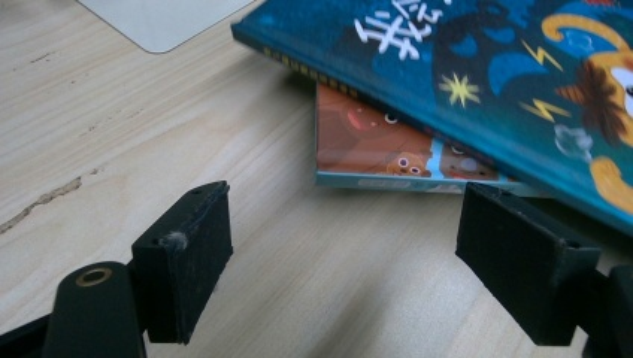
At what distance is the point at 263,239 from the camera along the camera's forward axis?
0.14 metres

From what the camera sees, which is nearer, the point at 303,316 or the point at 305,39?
the point at 303,316

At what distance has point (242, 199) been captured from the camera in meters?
0.14

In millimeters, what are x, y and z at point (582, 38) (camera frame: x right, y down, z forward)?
(134, -71, 162)

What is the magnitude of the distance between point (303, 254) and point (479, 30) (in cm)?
13.8

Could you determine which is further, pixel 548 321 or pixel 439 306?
pixel 439 306

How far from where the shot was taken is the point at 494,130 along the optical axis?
0.13 m

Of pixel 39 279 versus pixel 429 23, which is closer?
pixel 39 279

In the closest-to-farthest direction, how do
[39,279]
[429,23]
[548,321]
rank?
1. [548,321]
2. [39,279]
3. [429,23]

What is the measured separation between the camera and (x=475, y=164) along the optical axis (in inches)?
4.98

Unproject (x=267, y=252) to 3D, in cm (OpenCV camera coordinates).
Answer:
(-2.0, 3.1, 13.5)

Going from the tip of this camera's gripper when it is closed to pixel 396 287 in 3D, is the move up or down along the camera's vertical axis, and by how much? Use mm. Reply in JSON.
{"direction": "down", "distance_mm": 37}

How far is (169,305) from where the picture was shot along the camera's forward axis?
65 mm

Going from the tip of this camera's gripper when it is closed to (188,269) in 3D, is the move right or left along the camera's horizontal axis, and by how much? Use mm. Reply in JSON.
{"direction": "left", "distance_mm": 37}

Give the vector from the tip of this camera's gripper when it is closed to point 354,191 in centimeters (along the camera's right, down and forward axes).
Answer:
(0.8, -0.2, 3.9)

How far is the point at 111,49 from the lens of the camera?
180 mm

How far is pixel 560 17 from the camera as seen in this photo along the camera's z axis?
0.17 metres

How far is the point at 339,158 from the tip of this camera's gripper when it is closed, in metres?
0.02

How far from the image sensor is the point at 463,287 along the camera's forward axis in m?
0.14

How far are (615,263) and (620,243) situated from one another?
1.3 cm

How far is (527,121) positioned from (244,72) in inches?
5.59

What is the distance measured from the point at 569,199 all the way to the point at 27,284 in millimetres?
196

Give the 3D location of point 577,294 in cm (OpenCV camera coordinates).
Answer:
(5.2, 2.3, 6.4)

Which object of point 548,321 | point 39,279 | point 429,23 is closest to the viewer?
point 548,321

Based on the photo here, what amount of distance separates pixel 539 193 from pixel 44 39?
0.832 feet

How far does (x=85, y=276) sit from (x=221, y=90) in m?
0.13

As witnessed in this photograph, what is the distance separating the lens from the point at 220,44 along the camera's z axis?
192mm
